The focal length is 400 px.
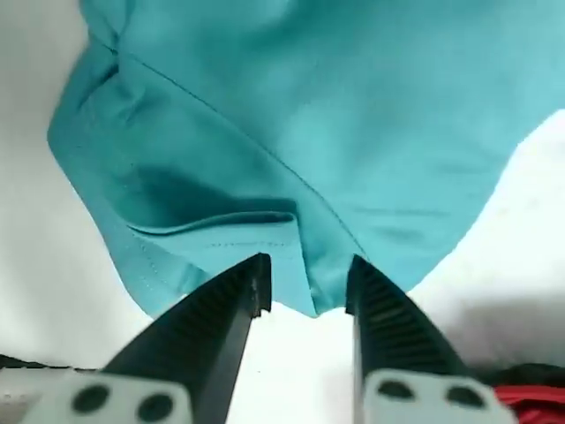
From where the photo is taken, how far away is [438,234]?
0.531ft

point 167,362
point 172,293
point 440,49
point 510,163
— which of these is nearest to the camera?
point 167,362

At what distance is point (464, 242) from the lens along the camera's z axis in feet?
0.57

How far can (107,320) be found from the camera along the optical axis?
215mm

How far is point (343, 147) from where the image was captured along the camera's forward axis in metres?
0.14

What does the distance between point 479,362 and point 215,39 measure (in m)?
0.20

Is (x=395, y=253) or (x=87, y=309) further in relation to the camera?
(x=87, y=309)

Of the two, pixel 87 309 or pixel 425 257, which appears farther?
pixel 87 309

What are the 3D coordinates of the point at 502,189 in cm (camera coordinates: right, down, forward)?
(8.5, -0.9, 16.1)

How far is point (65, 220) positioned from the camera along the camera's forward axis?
185 millimetres

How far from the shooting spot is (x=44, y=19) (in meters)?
0.14

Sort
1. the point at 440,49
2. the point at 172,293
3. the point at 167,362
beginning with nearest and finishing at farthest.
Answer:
the point at 167,362 < the point at 440,49 < the point at 172,293

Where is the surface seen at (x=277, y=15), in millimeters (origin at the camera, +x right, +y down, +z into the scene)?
(-4, -64, 129)

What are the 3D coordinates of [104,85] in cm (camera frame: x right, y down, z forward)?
(-7.0, -4.8, 15.1)

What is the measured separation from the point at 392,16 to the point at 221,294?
0.323 ft

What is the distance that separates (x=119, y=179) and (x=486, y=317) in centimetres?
18.0

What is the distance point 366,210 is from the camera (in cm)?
15.4

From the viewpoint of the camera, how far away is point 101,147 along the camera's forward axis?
162mm

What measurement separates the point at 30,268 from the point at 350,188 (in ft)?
0.55

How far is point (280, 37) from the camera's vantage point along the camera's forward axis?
0.13m

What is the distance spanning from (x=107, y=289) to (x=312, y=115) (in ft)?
0.46

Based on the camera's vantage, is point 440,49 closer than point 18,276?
Yes
